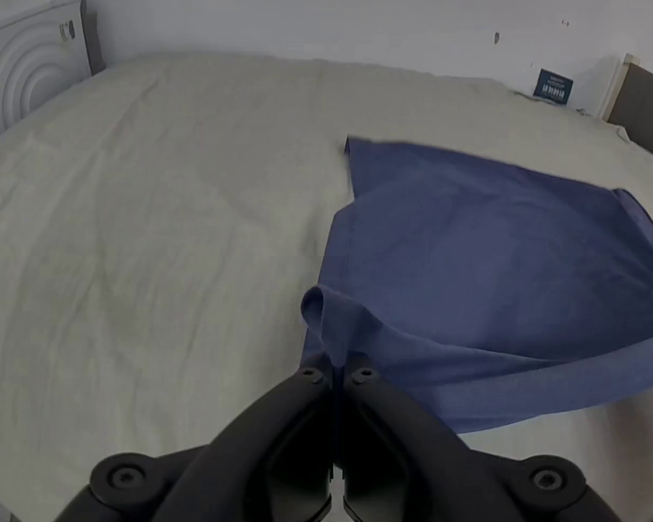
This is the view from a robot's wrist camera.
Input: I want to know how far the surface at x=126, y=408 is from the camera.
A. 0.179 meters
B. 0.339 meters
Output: A. 0.179 meters
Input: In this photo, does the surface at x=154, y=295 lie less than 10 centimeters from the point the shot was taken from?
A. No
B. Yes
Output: A. No
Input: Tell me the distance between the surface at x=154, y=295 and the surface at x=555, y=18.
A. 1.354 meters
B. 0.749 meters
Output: A. 1.354 meters
